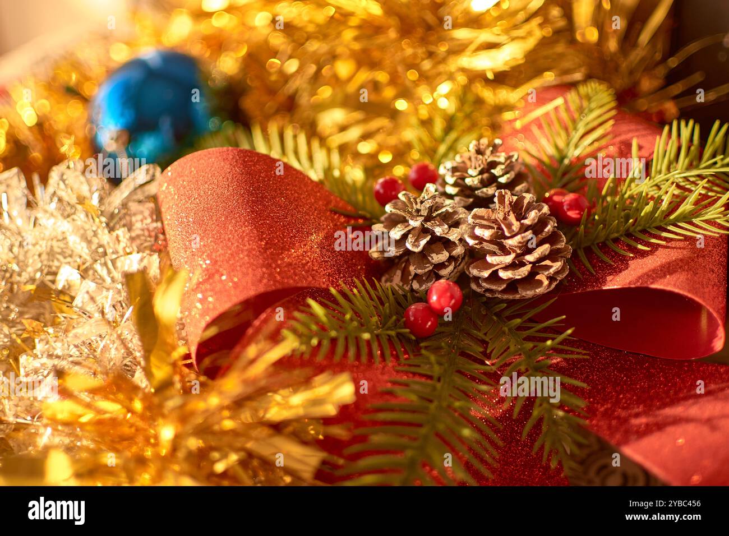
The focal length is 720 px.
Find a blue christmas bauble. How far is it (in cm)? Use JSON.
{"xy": [150, 110], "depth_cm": 29.7}
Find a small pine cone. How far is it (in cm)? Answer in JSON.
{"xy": [515, 248], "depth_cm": 19.8}
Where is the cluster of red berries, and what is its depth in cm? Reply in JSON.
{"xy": [397, 186], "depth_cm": 23.4}
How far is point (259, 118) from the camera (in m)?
0.331
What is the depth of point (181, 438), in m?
0.179
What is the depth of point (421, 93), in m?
0.286
